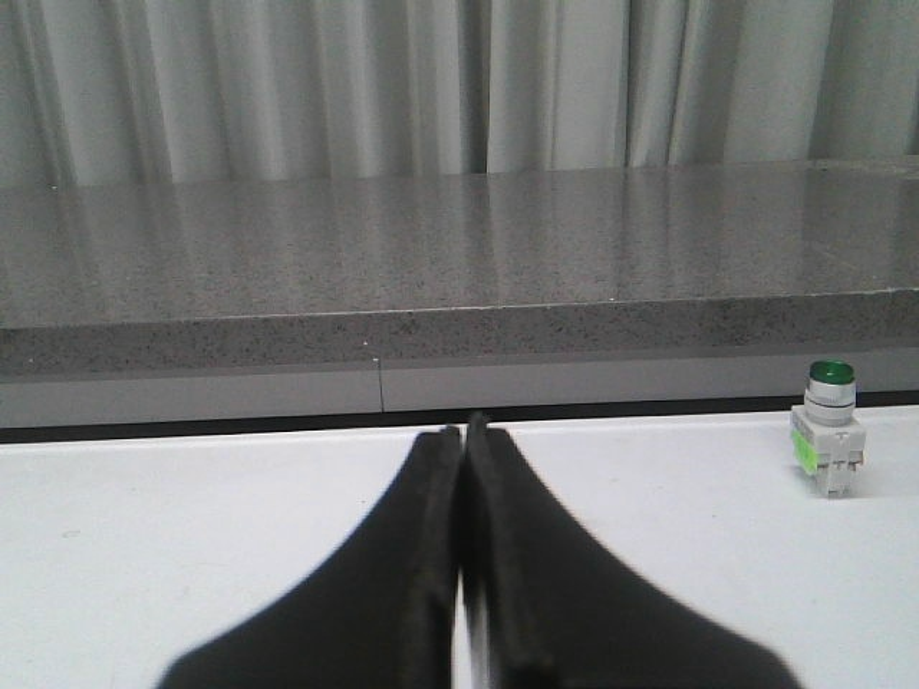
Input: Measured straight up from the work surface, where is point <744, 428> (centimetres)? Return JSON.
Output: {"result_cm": 0}
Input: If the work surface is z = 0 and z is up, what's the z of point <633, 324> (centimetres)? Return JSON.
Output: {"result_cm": 8}
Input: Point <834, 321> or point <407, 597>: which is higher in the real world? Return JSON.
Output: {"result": "point <407, 597>"}
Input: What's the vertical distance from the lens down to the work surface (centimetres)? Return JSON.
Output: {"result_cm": 27}
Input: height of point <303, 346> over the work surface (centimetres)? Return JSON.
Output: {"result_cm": 7}
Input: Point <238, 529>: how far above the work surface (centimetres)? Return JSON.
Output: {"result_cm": 0}
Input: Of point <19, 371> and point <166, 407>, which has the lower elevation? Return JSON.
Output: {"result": "point <166, 407>"}
